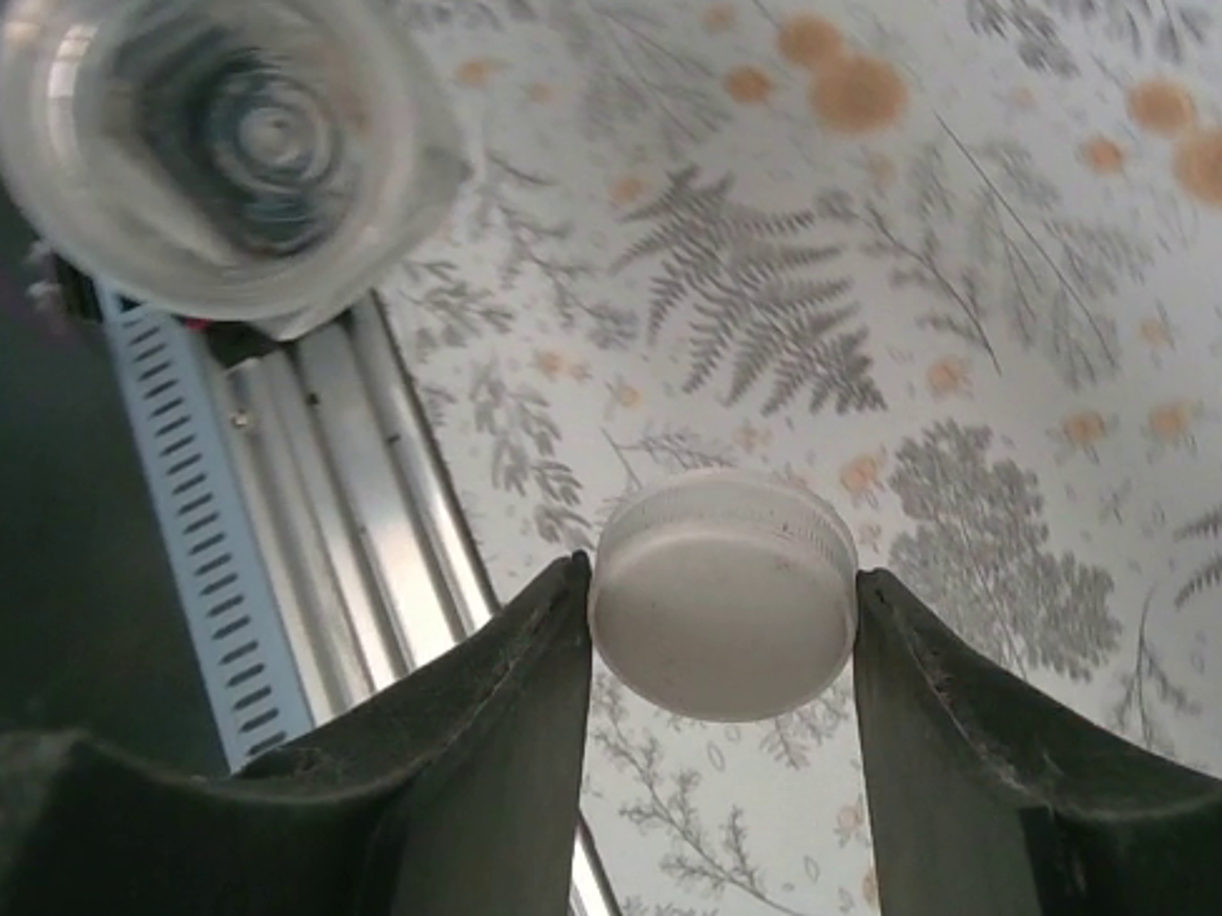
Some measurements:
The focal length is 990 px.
**Could you tell me the width of the white bottle cap?**
0.037 meters

